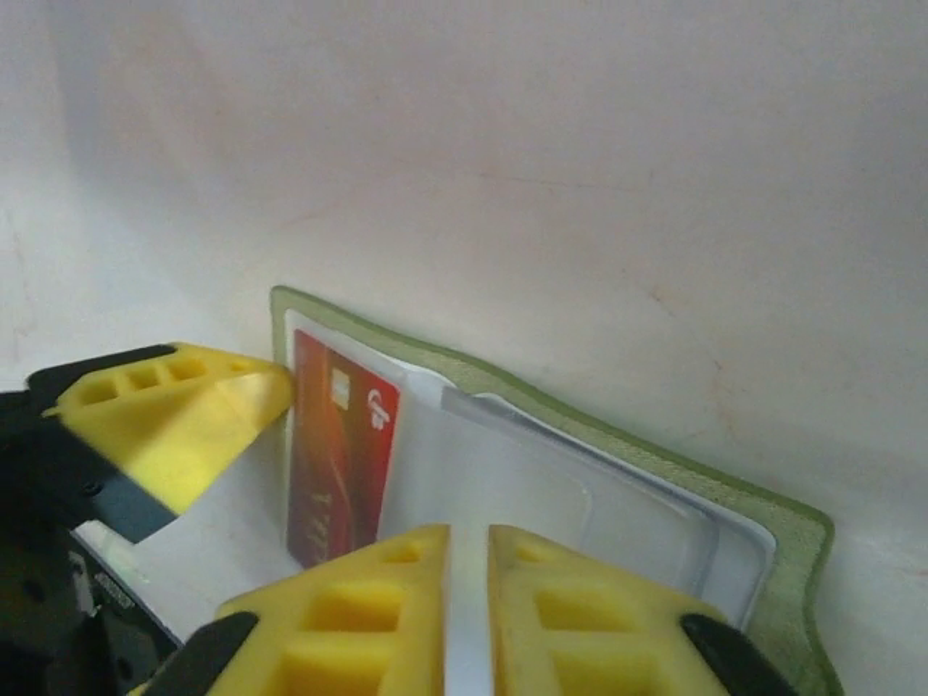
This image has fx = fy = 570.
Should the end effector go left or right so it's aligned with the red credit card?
Left
